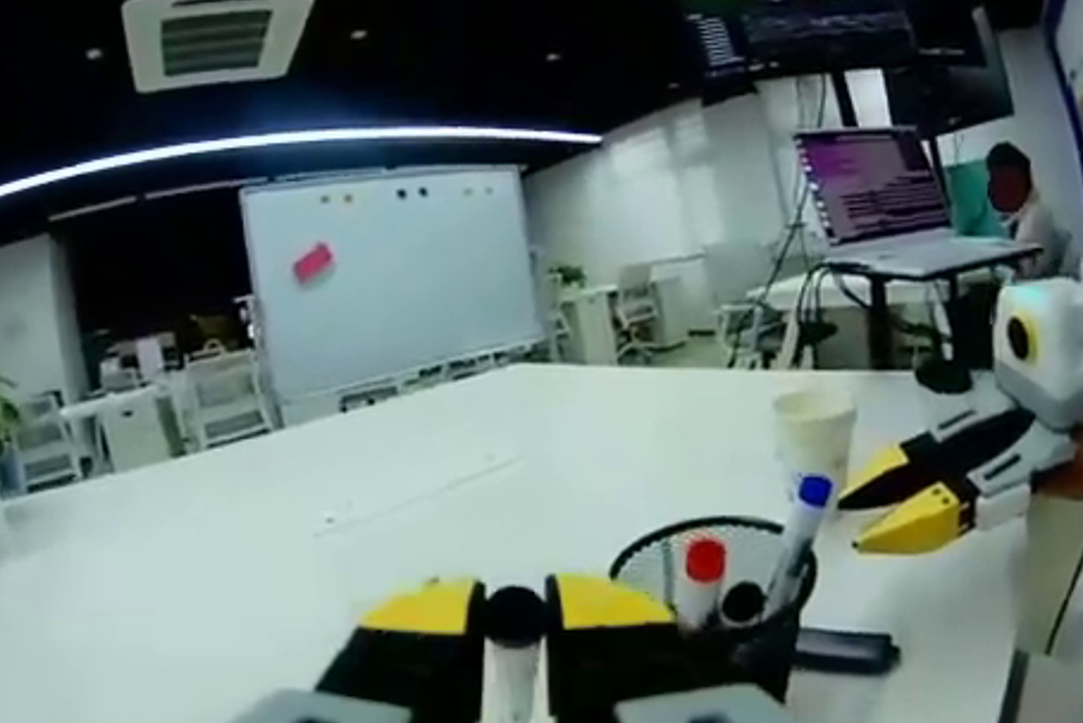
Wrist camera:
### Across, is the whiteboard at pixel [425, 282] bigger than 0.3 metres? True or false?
True.

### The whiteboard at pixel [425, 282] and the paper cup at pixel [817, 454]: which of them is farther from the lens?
The whiteboard.

